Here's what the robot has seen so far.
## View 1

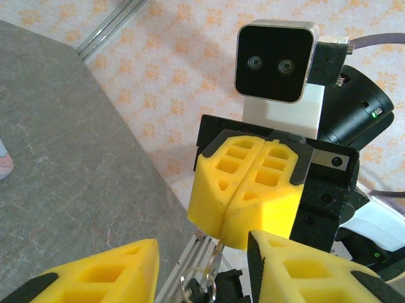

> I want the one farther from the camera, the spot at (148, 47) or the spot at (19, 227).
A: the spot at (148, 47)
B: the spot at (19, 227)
A
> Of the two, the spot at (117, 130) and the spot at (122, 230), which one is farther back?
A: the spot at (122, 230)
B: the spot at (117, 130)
B
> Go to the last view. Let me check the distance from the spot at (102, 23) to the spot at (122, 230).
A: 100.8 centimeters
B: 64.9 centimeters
B
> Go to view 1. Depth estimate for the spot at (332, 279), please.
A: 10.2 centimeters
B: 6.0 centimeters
B
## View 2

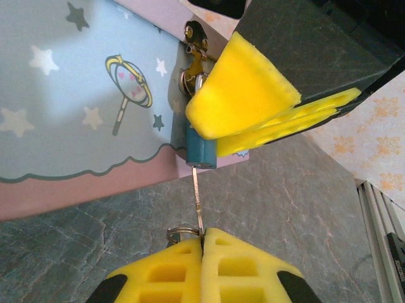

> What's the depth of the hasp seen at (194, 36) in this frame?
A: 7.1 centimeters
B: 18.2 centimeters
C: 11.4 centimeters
C
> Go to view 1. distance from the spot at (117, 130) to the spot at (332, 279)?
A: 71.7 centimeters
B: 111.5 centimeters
A
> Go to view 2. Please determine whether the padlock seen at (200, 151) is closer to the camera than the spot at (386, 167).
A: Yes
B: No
A
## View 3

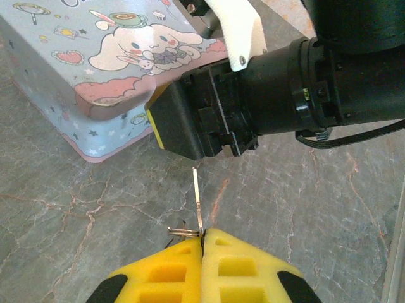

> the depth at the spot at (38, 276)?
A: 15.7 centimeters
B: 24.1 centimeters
A
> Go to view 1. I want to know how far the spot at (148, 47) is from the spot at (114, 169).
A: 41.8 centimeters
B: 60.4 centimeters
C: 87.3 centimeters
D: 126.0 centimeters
A
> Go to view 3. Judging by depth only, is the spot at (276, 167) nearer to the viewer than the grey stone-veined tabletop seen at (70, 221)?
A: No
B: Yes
A
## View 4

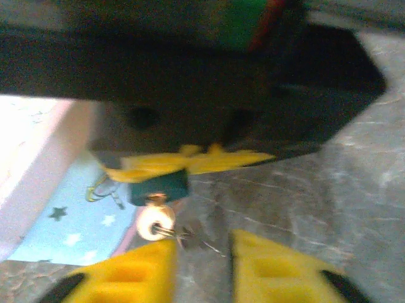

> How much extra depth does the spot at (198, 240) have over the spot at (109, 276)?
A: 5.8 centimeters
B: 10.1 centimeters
A
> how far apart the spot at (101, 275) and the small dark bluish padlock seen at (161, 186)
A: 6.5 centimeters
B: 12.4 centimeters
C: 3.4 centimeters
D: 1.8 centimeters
C
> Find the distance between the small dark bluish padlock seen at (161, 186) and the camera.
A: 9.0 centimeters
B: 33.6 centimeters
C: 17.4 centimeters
A
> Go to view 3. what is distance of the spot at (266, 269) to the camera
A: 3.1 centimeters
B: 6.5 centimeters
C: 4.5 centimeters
B
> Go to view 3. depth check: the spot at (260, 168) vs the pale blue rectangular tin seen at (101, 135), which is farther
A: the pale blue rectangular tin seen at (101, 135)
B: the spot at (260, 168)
B
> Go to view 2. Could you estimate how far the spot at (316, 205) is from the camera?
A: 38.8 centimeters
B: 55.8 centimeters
A
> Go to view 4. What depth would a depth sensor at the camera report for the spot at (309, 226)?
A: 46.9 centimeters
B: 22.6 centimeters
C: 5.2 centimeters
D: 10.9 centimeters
D
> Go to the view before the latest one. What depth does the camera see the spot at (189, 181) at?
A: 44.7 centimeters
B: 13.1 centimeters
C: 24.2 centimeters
C
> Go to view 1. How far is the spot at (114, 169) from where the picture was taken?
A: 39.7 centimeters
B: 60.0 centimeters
B
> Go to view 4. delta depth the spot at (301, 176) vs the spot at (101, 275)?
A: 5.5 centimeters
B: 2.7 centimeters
A
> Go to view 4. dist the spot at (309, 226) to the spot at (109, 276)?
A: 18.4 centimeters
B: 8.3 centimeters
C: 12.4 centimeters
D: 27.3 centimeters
B
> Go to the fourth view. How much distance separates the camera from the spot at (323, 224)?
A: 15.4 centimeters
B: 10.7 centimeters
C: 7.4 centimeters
B
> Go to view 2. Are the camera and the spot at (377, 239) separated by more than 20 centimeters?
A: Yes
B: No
A
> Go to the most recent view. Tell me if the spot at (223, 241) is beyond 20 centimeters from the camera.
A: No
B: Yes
A
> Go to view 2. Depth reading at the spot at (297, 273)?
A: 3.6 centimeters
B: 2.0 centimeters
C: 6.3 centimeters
C
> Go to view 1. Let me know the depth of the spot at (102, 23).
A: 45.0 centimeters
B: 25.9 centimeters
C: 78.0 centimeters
C
